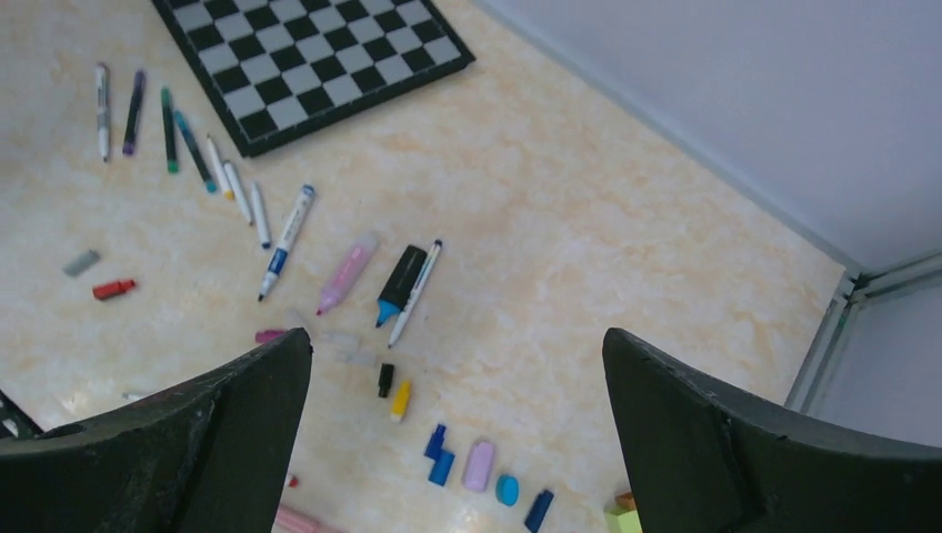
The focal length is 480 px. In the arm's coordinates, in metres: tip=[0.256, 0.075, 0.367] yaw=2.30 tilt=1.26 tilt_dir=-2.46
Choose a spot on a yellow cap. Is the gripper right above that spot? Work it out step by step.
Yellow cap: pixel (400, 402)
Going straight down, the gripper lands at: (408, 425)
Error right in the picture ≈ -0.010 m
Error up in the picture ≈ 0.021 m
Picture right, in the arm's axes = (cos(yaw), sin(yaw)) = (cos(2.30), sin(2.30)) = (-0.666, 0.746)
Picture up, in the arm's axes = (-sin(yaw), cos(yaw)) = (-0.746, -0.666)
Move = error right * picture right + error up * picture up = -0.010 * (-0.666, 0.746) + 0.021 * (-0.746, -0.666) = (-0.009, -0.021) m
Target = tip + move = (0.256, 0.075) + (-0.009, -0.021) = (0.247, 0.054) m
Distance to move = sqrt((-0.009)^2 + (-0.021)^2) = 0.023 m
Lined up (within 0.02 m)? 0.023 >= 0.02, so no
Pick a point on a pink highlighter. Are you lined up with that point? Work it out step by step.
Pink highlighter: pixel (348, 272)
Going straight down, the gripper lands at: (408, 425)
Error right in the picture ≈ -0.072 m
Error up in the picture ≈ 0.152 m
Picture right, in the arm's axes = (cos(yaw), sin(yaw)) = (cos(2.30), sin(2.30)) = (-0.666, 0.746)
Picture up, in the arm's axes = (-sin(yaw), cos(yaw)) = (-0.746, -0.666)
Move = error right * picture right + error up * picture up = -0.072 * (-0.666, 0.746) + 0.152 * (-0.746, -0.666) = (-0.065, -0.155) m
Target = tip + move = (0.256, 0.075) + (-0.065, -0.155) = (0.191, -0.080) m
Distance to move = sqrt((-0.065)^2 + (-0.155)^2) = 0.168 m
Lined up (within 0.02 m)? 0.168 >= 0.02, so no
